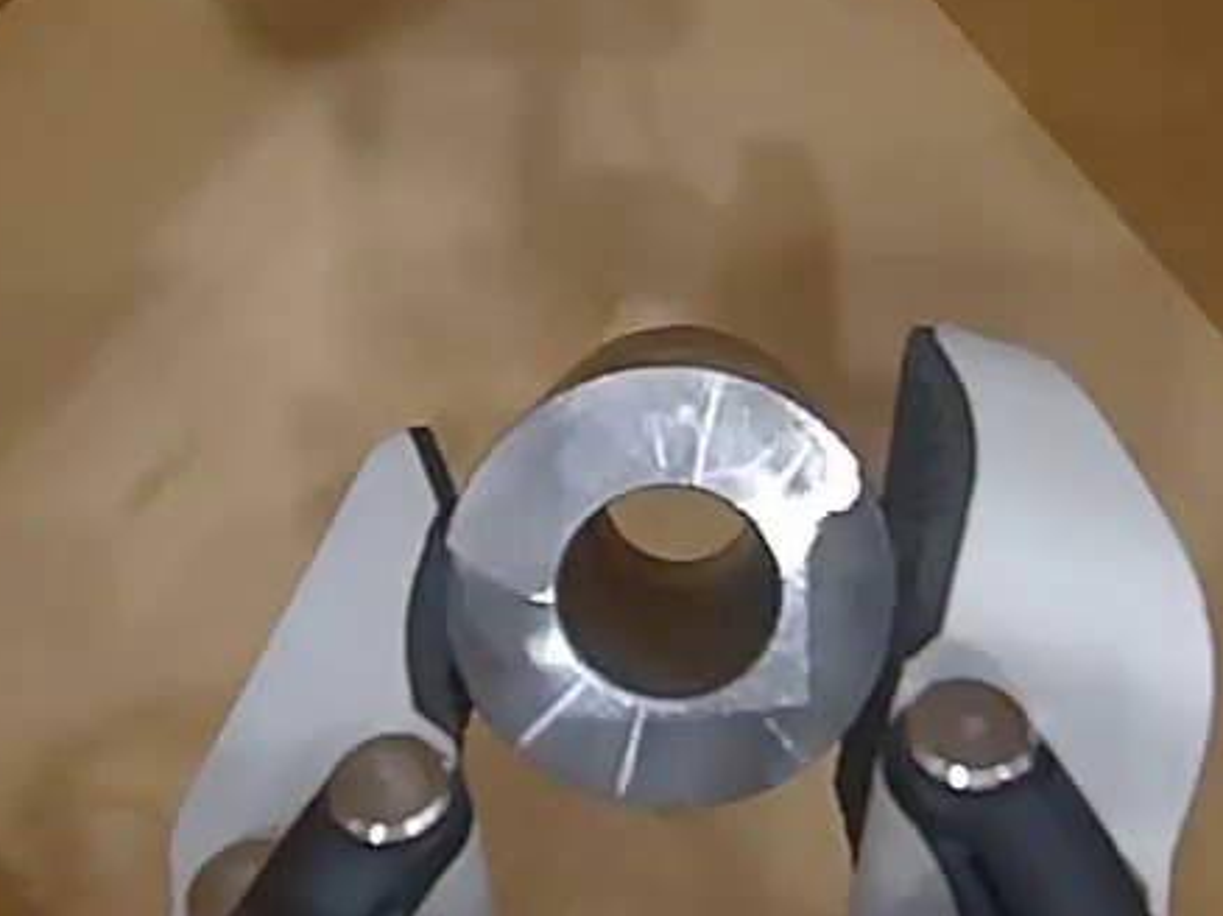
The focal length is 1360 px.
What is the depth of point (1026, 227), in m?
0.22
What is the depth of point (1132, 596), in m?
0.10
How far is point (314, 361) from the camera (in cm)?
20.9
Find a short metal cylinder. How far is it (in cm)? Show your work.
Pixel: (794, 666)
Edge pixels: (515, 746), (833, 428)
Apparent size = sqrt((833 - 515)**2 + (746 - 428)**2) = 450 px
Actual size ~ 3.6 cm
Depth = focal length * actual size / apparent size = 1360 * 3.6 / 450 = 10.9 cm
